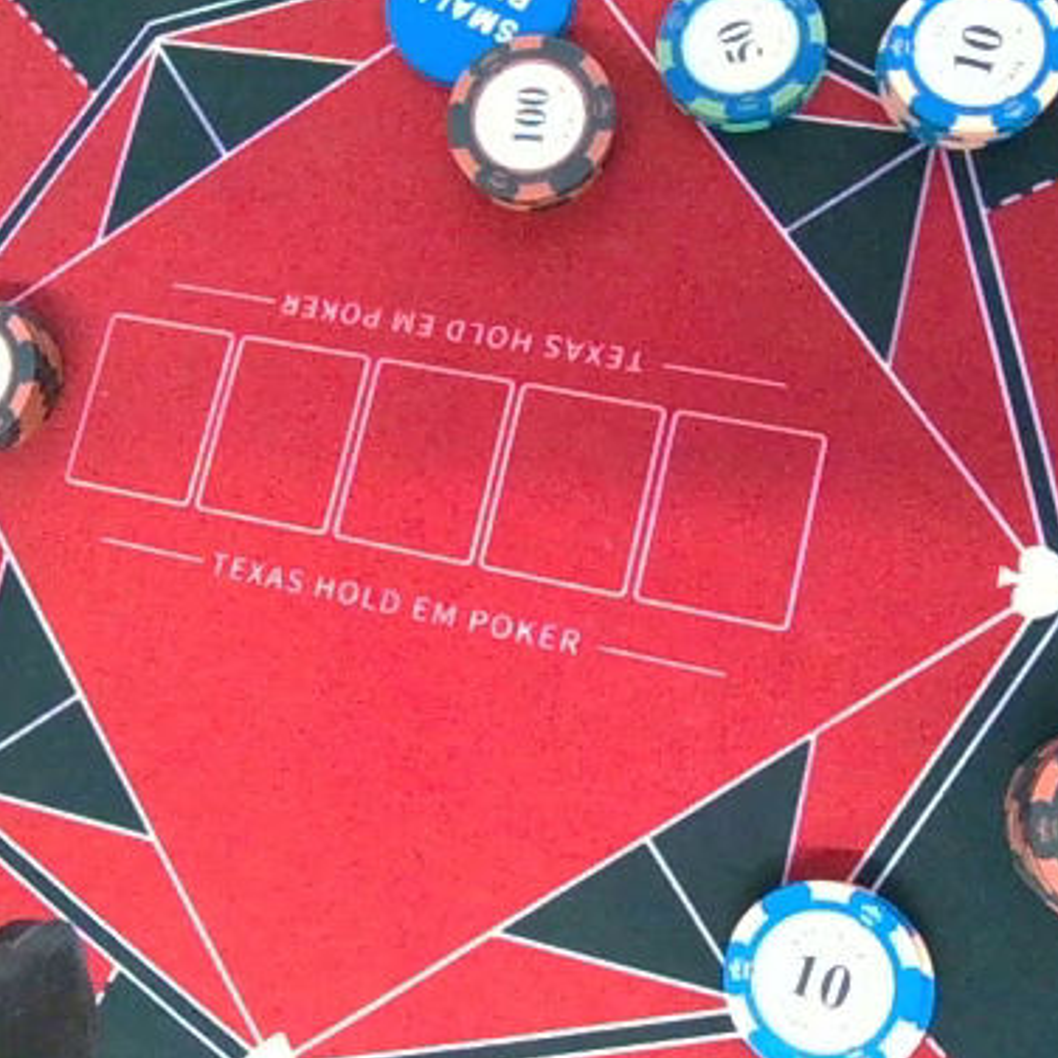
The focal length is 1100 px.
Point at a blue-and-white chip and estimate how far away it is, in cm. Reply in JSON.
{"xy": [828, 969], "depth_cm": 22.3}
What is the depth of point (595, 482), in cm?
25.7
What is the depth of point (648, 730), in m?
0.246
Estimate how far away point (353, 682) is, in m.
0.259
